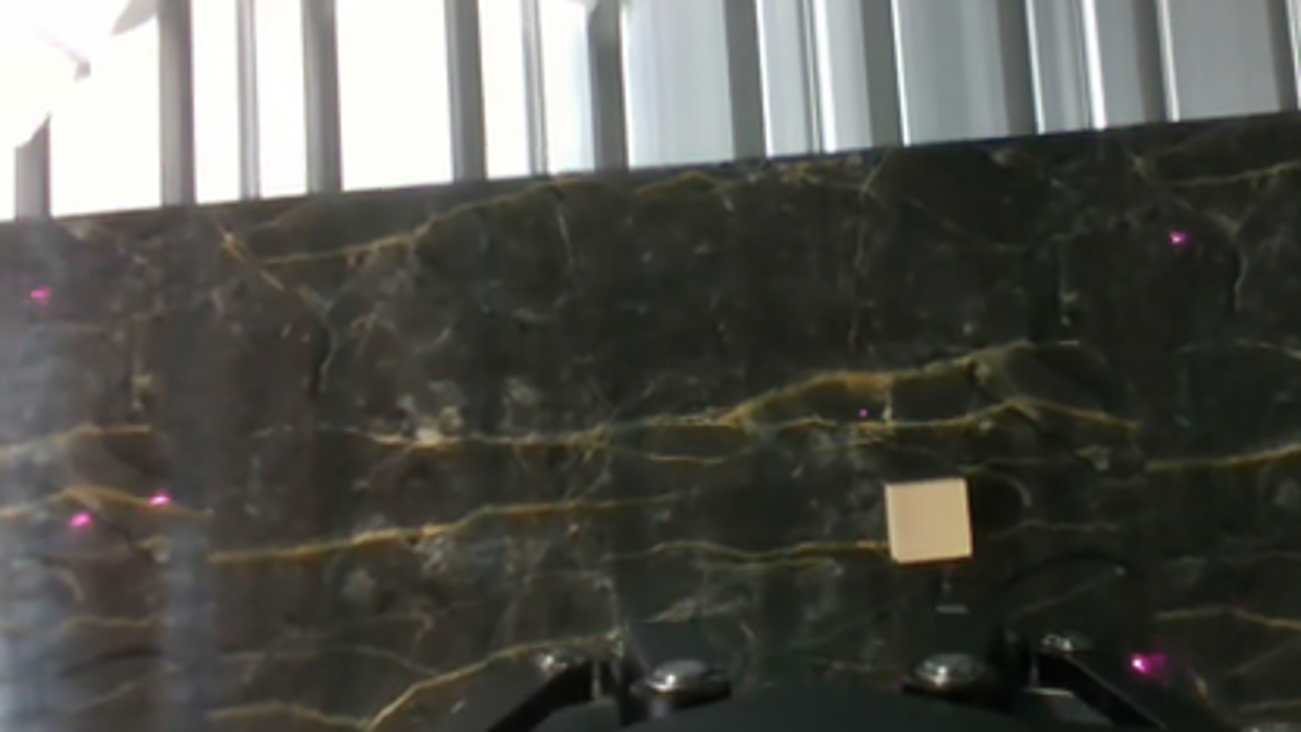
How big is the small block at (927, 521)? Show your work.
True span ~ 2.2 cm
Edges: (890, 525), (968, 518)
Span in the image = sqrt((968 - 890)**2 + (525 - 518)**2) = 78 px
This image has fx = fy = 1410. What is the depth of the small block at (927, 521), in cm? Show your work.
Depth = focal length * true span / span in the image = 1410 * 2.2 / 78 = 39.8 cm
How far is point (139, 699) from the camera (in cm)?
37.6
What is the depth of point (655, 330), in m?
0.395
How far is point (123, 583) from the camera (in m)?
0.380
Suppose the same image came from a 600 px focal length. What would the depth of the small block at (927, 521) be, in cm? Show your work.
Depth = focal length * true span / span in the image = 600 * 2.2 / 78 = 16.9 cm
